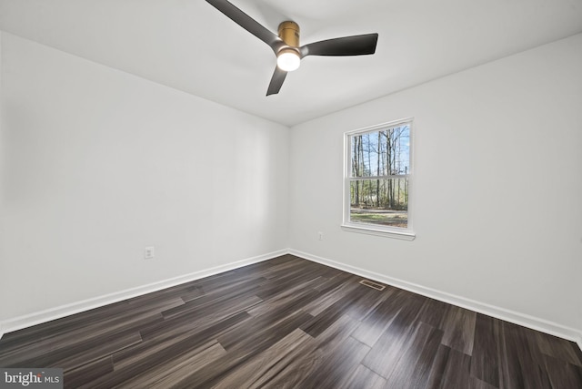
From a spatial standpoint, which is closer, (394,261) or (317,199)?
(394,261)

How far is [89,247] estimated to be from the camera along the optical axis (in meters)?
2.09

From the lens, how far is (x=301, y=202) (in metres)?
3.87

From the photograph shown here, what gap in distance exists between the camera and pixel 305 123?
3.81 m

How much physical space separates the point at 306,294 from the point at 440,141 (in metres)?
2.30

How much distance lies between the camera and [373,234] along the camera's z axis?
114 inches

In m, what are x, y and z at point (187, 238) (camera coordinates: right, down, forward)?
(-1.37, 0.58, 2.76)

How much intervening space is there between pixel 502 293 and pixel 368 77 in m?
2.54

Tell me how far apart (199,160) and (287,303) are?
6.98ft

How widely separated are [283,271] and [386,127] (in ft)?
8.22

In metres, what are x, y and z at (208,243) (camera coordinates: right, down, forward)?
(-1.17, 0.70, 2.96)

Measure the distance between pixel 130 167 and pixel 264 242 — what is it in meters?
2.21

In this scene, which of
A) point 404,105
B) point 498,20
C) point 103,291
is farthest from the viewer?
point 404,105

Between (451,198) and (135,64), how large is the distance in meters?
3.60

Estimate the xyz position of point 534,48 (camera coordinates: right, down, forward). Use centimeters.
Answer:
(216, -129, 185)

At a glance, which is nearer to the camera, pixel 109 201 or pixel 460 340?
pixel 460 340

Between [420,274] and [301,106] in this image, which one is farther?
[301,106]

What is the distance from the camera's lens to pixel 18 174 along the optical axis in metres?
1.77

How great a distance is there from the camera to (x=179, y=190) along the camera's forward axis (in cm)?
269

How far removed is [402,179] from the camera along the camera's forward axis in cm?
272

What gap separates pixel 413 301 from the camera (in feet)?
7.46

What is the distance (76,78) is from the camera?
6.57 ft

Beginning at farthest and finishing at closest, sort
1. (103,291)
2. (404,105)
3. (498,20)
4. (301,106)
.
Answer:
(301,106) → (404,105) → (103,291) → (498,20)
